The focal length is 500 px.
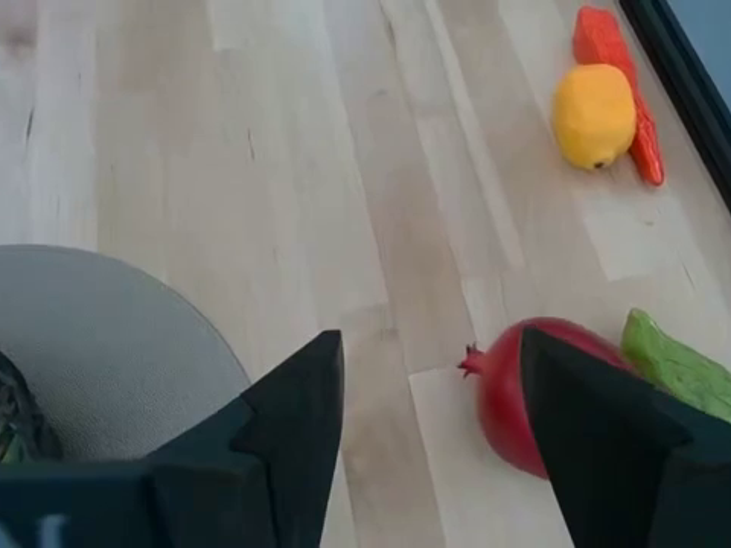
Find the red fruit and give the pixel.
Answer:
(512, 398)

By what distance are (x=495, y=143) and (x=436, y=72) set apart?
78 millimetres

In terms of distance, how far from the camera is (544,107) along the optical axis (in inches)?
14.36

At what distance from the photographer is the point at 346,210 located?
0.34 metres

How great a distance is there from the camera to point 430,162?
35.4 centimetres

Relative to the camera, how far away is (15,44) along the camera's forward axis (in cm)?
41.5

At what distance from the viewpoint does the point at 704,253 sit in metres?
0.32

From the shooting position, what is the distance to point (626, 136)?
0.31 meters

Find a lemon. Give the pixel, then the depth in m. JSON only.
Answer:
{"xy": [594, 113], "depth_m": 0.314}

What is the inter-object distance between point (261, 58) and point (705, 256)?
1.175 feet

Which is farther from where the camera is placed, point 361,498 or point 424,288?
point 424,288

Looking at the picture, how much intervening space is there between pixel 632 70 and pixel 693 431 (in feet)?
1.17

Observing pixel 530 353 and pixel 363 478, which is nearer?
pixel 530 353

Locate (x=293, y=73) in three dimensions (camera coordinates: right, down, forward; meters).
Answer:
(-0.057, -0.158, 0.389)

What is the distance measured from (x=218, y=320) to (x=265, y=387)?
0.26m

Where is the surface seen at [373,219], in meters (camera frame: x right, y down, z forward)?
(0.006, -0.037, 0.340)

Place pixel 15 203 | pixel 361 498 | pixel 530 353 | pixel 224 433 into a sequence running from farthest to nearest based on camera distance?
pixel 15 203 > pixel 361 498 > pixel 530 353 > pixel 224 433

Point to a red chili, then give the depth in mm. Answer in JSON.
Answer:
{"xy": [617, 61], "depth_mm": 342}

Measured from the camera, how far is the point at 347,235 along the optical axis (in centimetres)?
33.8

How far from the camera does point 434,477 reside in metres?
0.28
